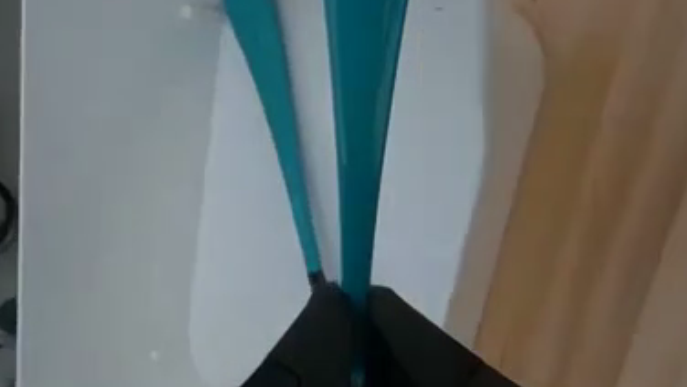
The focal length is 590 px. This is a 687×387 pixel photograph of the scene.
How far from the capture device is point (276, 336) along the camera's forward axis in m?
0.240

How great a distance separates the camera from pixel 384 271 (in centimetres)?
21.0

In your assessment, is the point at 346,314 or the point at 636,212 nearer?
the point at 346,314

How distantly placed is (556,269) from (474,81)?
0.062 metres

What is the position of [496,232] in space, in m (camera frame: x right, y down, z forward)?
(0.048, 0.012, 0.189)

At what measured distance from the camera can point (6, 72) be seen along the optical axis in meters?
1.734

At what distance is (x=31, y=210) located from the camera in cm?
18.3

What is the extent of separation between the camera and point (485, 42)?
7.12 inches

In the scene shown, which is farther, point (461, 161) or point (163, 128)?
point (163, 128)

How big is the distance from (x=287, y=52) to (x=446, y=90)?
0.202 ft

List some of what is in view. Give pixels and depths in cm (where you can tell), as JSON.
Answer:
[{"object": "blue-handled utensil", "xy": [360, 84]}, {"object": "white bin", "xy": [117, 157], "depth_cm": 20.5}]

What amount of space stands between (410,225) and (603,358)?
2.81 inches

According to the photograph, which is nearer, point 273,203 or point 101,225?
point 101,225

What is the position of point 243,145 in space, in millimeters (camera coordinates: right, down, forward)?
(-40, -19, 233)

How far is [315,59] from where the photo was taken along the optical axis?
210 millimetres

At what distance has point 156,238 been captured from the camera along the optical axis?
0.766ft

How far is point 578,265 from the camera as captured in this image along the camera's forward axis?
0.586 ft

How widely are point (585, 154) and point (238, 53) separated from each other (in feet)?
0.421
